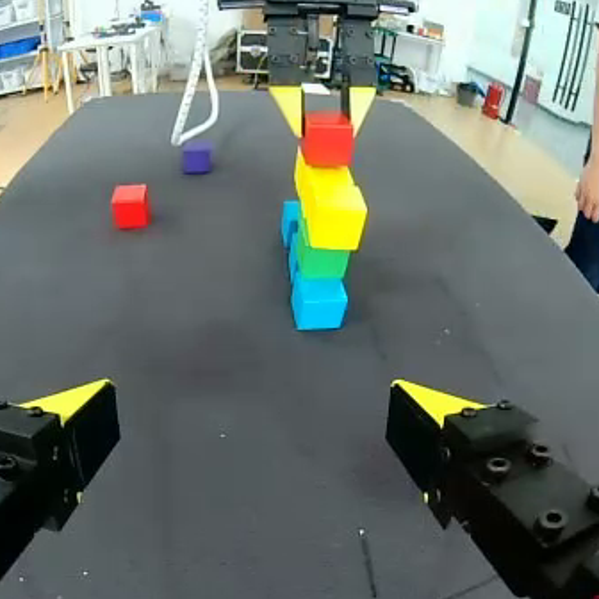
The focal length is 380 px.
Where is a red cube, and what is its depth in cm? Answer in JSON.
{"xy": [328, 132], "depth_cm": 23.3}
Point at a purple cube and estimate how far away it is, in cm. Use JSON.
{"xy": [196, 152], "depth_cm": 40.7}
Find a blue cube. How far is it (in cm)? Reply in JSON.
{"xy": [316, 298], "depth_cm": 24.1}
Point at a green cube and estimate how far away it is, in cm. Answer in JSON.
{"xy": [316, 262], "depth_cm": 23.8}
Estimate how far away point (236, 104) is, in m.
0.634
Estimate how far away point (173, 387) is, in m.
0.212
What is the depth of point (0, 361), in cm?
20.8
